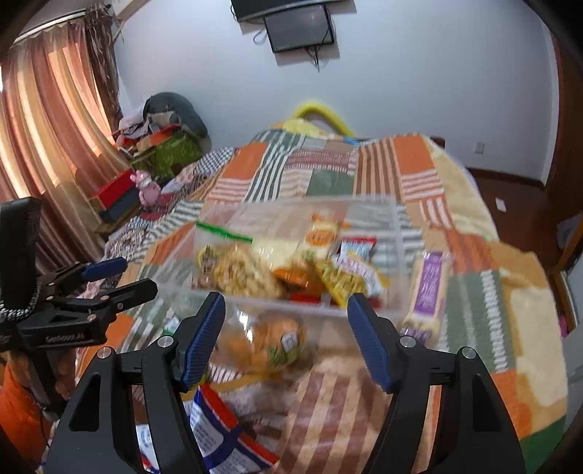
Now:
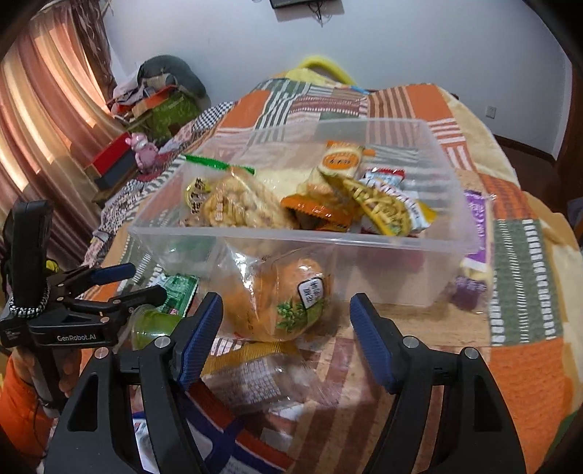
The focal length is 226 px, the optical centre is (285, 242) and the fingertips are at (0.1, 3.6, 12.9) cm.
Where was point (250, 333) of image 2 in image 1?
[249, 366]
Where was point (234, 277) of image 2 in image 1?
[239, 329]
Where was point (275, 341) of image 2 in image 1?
[266, 372]
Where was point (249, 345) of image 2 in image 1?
[248, 375]
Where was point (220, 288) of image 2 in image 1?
[228, 335]
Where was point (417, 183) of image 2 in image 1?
[387, 247]
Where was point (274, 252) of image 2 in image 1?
[266, 314]
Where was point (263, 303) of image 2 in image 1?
[259, 347]
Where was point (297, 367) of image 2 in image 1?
[282, 391]
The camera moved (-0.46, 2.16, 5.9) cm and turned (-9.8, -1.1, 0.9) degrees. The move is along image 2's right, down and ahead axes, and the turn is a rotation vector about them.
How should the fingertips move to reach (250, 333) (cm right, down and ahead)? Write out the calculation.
Same point in image 1: (249, 366)
Lens distortion: too large to triangulate
Depth ≈ 11.7 cm
Right of the camera ≈ -1.9 cm
Down from the camera ≈ 5.0 cm
Offset = (right, down, depth) − fingertips = (-1.9, 5.0, 11.7) − (0.1, 3.6, 12.9) = (-2.0, 1.4, -1.2) cm
Between the fingers? maybe
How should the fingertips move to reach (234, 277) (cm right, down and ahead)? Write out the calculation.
Same point in image 1: (239, 329)
Lens distortion: too large to triangulate
Depth ≈ 12.1 cm
Right of the camera = (x − centre x) × depth ÷ focal length = (234 − 285) × 12.1 ÷ 226 = -2.7 cm
Down from the camera = (y − centre y) × depth ÷ focal length = (277 − 242) × 12.1 ÷ 226 = 1.9 cm
Offset = (right, down, depth) − fingertips = (-2.7, 1.9, 12.1) − (0.1, 3.6, 12.9) = (-2.8, -1.7, -0.8) cm
Between the fingers? no
